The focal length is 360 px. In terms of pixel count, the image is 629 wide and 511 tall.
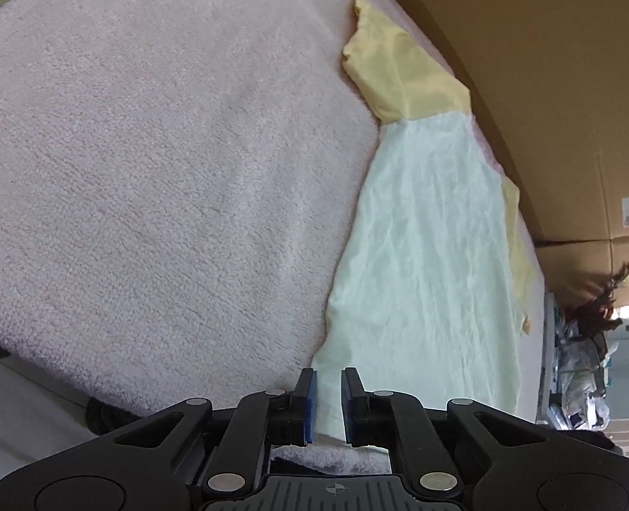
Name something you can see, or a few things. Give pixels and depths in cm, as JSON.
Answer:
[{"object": "pale shirt", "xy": [424, 272], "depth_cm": 30.3}, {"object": "pink blanket", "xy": [149, 166], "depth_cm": 16.0}, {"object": "cardboard box", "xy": [583, 84], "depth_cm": 33.6}]

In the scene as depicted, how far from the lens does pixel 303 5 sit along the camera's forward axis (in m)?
0.254

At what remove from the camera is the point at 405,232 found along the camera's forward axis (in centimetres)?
29.3

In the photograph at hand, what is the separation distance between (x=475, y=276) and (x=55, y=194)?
1.281 feet

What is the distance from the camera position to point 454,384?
31.9 centimetres

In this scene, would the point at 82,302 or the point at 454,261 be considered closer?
the point at 82,302

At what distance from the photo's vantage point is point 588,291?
0.685 metres

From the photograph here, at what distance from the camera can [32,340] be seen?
0.112 metres

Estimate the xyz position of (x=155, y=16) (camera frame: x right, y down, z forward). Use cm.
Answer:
(-9.4, -14.3, 16.6)

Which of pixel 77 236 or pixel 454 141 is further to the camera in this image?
pixel 454 141

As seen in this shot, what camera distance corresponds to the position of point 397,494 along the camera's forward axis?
0.053m

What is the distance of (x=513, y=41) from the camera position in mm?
340

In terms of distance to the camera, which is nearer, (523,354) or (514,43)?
(514,43)

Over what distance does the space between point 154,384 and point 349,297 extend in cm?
13.3

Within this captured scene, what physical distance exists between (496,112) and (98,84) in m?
0.482

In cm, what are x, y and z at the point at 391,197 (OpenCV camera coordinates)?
(6.1, -4.7, 28.6)

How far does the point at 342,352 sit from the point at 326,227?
0.260 ft

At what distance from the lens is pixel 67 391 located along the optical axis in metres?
0.120
